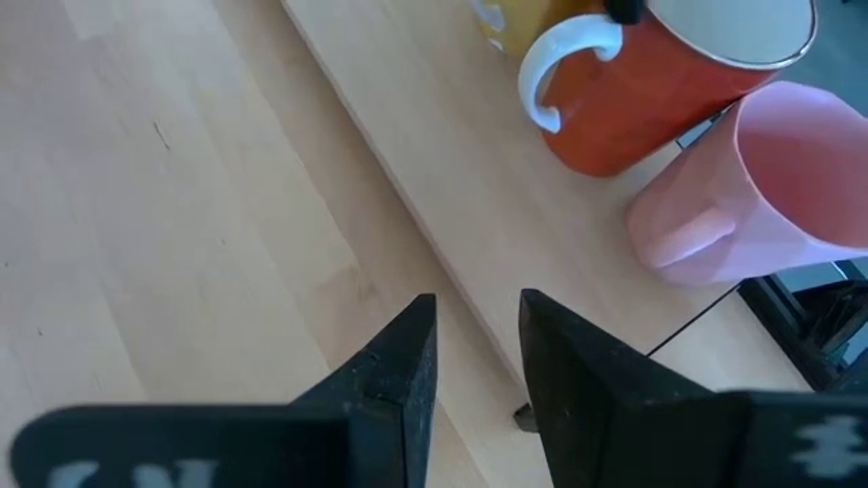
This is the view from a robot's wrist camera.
Find the gripper displacement, left-right and up-down in the camera view, that aligns it with the pink mug seen at (752, 210). Roughly is fine.
right: 13 centimetres; up: 0 centimetres
tcp to the pink mug seen at (752, 210) along the approach axis, how far
Roughly is fine.
approximately 9 centimetres
